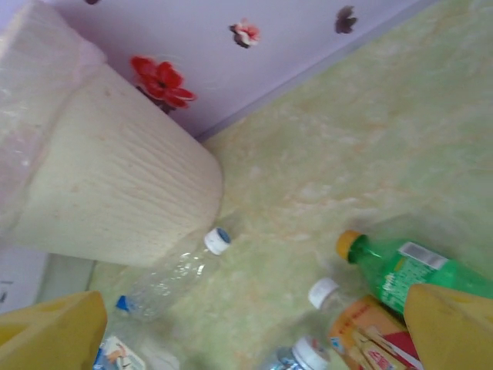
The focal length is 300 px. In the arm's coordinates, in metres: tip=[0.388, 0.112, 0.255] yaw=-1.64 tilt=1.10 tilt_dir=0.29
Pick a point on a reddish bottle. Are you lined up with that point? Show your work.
Reddish bottle: at (370, 332)
Spot straight below the gripper: (393, 338)
Offset right in the picture ≈ -0.015 m
Offset up in the picture ≈ 0.005 m
Picture right, in the arm's axes = (cos(yaw), sin(yaw)) = (cos(-1.64), sin(-1.64)) = (-0.069, -0.998)
Picture up, in the arm's axes = (-sin(yaw), cos(yaw)) = (0.998, -0.069)
Move = offset right × picture right + offset up × picture up = -0.015 × (-0.069, -0.998) + 0.005 × (0.998, -0.069) = (0.006, 0.015) m
Target = tip + move = (0.388, 0.112) + (0.006, 0.015) = (0.394, 0.127) m
Length of the move = √(0.006² + 0.015²) = 0.016 m
Lined up (within 0.02 m)? 0.016 < 0.02, so yes
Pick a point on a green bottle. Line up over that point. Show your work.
Green bottle: at (408, 271)
Spot straight below the gripper: (393, 338)
Offset right in the picture ≈ 0.023 m
Offset up in the picture ≈ 0.045 m
Picture right, in the arm's axes = (cos(yaw), sin(yaw)) = (cos(-1.64), sin(-1.64)) = (-0.069, -0.998)
Picture up, in the arm's axes = (-sin(yaw), cos(yaw)) = (0.998, -0.069)
Move = offset right × picture right + offset up × picture up = 0.023 × (-0.069, -0.998) + 0.045 × (0.998, -0.069) = (0.043, -0.026) m
Target = tip + move = (0.388, 0.112) + (0.043, -0.026) = (0.431, 0.086) m
Length of the move = √(0.043² + (-0.026)²) = 0.050 m
Lined up before moving (within 0.02 m)? 0.050 ≥ 0.02, so no
